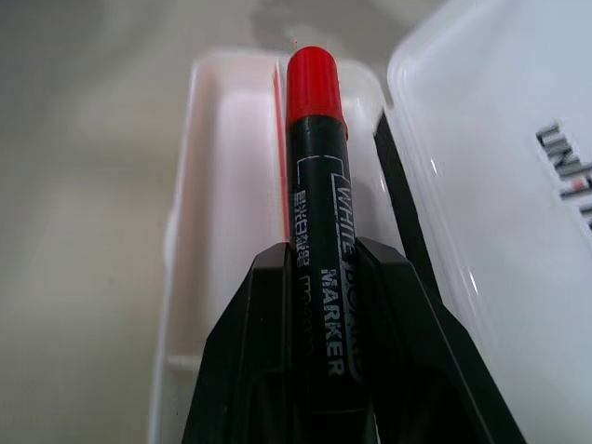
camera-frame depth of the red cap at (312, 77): 4.6 in
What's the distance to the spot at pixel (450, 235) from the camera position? 5.0 in
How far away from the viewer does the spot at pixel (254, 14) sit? 8.0 in
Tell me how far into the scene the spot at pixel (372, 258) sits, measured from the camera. 3.1 in
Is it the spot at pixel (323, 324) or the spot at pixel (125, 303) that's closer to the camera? The spot at pixel (323, 324)
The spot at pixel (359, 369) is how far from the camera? 2.9 in
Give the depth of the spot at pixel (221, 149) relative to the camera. 5.8 in
